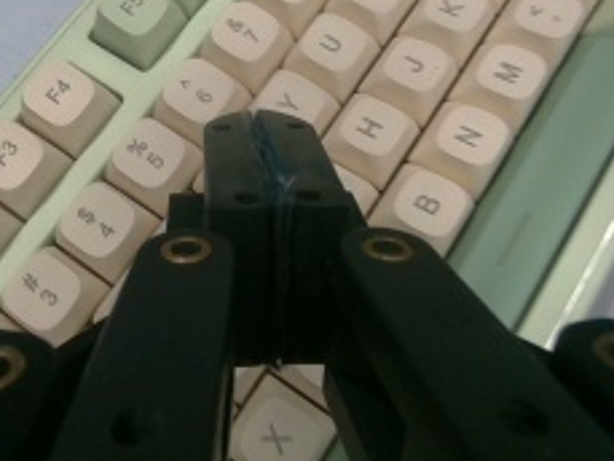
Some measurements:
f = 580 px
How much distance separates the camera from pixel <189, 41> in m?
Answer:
0.141 metres
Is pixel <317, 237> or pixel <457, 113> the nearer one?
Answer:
pixel <317, 237>
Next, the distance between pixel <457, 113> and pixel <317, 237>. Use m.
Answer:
0.063 metres
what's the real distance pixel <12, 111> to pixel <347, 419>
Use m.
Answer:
0.108 metres
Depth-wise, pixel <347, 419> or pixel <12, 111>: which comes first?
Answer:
pixel <347, 419>
